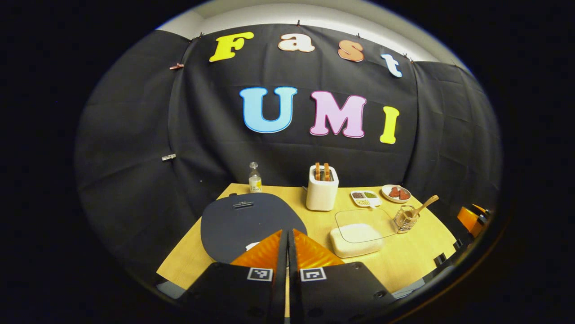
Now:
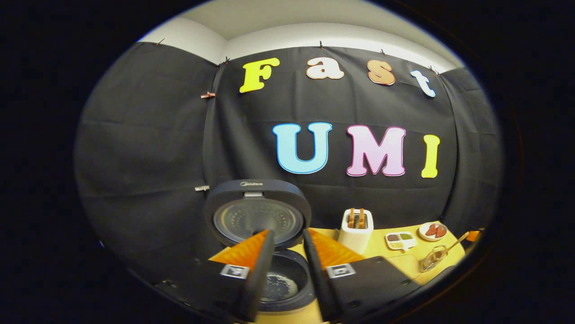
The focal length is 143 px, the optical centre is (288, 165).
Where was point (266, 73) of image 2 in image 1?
[238, 44]
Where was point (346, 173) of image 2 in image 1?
[309, 132]
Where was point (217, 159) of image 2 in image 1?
[183, 127]
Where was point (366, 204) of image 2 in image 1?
[329, 162]
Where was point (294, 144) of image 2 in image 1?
[260, 105]
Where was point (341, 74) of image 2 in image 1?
[312, 48]
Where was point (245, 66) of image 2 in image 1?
[218, 39]
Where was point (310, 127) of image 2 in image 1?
[276, 90]
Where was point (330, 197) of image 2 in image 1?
[295, 155]
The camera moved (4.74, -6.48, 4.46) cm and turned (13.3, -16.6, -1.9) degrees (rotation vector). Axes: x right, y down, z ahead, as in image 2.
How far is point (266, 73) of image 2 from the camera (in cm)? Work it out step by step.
In image 1: (238, 44)
Lens distortion: too large to triangulate
Estimated depth ≈ 79.4 cm
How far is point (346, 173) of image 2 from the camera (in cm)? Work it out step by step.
In image 1: (309, 132)
Lens distortion: small
Corrected for the turn = (309, 132) rotated by (-13.3, 16.6, 1.9) degrees = (354, 166)
Disparity in x = 354 - 346 = 8 px, too small to triangulate
Estimated depth ≈ 71.3 cm
